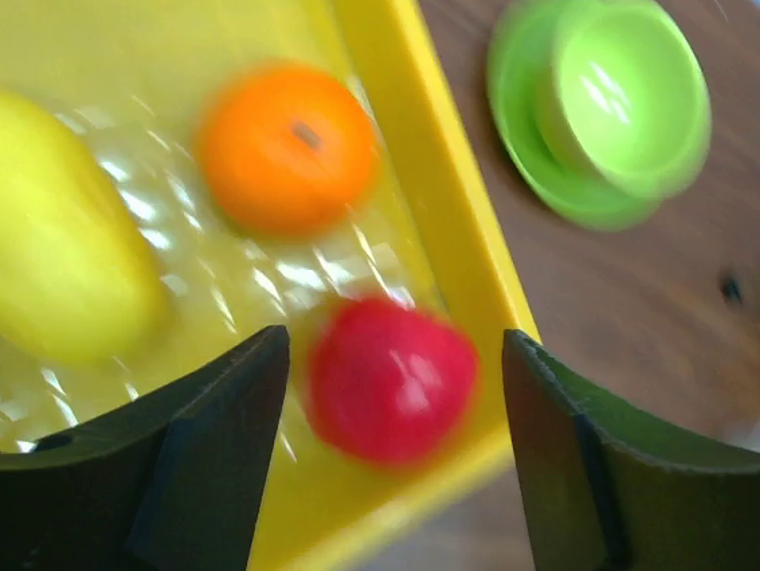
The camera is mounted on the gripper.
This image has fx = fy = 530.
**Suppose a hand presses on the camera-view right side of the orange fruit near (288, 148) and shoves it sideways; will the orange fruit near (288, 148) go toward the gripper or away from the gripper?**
away from the gripper

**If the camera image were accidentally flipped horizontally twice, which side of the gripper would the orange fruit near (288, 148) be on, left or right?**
left

